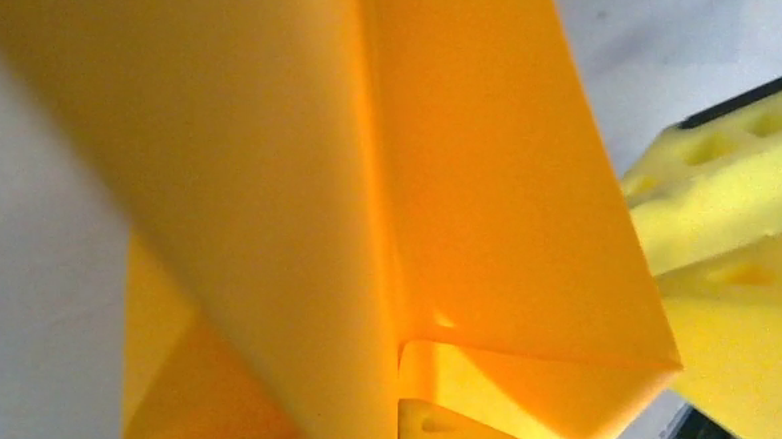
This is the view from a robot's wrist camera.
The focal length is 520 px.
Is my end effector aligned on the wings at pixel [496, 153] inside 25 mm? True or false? False
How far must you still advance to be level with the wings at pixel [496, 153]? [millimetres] 18 mm
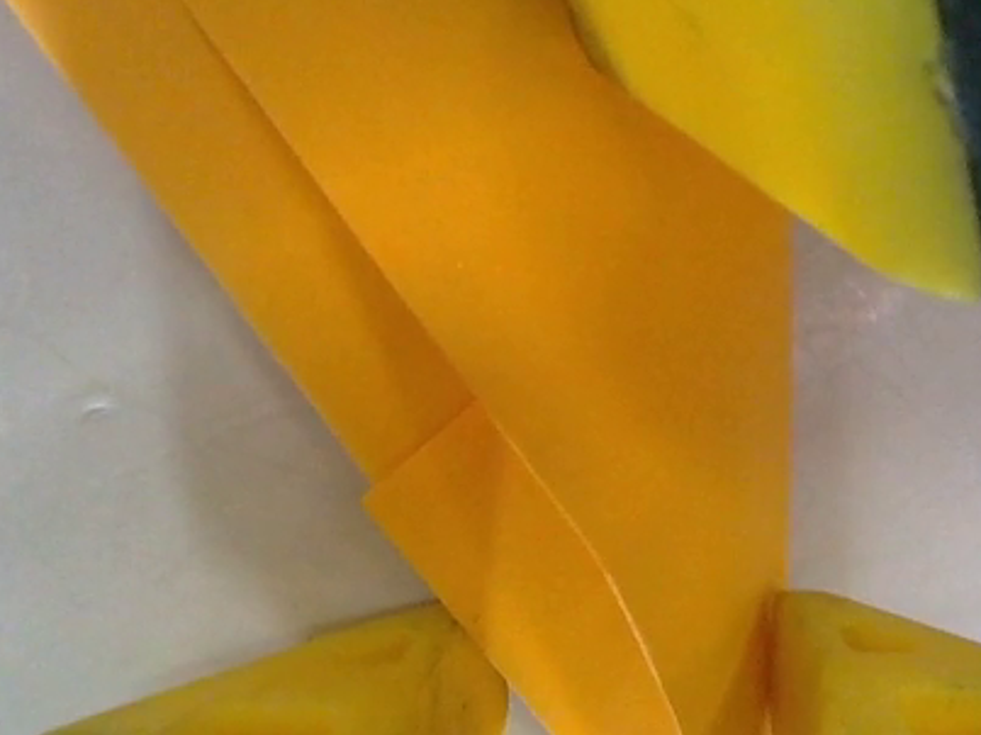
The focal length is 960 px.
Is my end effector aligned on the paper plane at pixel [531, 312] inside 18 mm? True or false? False
